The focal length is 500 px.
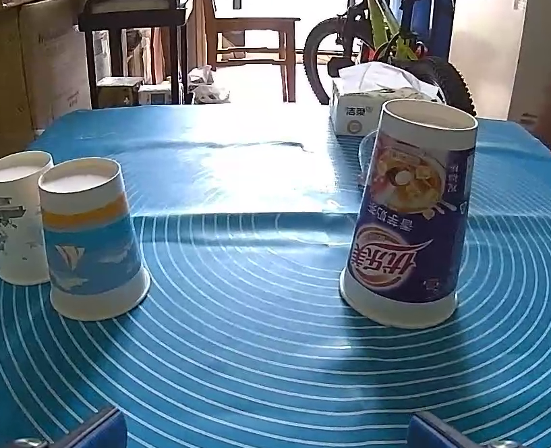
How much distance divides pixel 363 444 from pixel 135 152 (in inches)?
15.56

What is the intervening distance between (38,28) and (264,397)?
81.4 centimetres

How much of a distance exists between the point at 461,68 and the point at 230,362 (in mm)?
1805

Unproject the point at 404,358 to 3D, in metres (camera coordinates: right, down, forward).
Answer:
(0.071, 0.072, 0.260)

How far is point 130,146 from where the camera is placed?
52.3 centimetres

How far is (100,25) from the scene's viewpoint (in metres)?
0.815

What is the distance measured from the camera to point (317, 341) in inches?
10.64

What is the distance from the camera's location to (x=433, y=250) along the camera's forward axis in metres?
0.263

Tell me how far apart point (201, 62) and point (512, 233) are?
177.4 centimetres

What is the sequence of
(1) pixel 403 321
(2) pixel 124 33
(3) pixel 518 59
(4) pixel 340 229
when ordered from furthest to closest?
1. (3) pixel 518 59
2. (2) pixel 124 33
3. (4) pixel 340 229
4. (1) pixel 403 321

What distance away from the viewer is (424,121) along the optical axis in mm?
269

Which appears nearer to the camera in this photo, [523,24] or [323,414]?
[323,414]

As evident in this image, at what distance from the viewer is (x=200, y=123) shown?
586 mm

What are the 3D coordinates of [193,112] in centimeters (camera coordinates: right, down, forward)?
(-10.5, -14.6, 63.3)

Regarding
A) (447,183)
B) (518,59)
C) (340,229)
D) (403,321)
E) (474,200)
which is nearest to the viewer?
(447,183)

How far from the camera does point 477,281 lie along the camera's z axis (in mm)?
325

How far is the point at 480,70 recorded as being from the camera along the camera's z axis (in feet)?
5.249

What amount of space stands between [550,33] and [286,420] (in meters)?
1.457

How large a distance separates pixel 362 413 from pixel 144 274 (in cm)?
15.6

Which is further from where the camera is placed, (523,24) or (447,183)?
(523,24)

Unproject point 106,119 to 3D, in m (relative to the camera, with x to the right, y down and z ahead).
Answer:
(-0.216, -0.139, 0.614)

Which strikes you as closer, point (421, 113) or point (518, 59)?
point (421, 113)

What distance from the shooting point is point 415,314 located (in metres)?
0.278
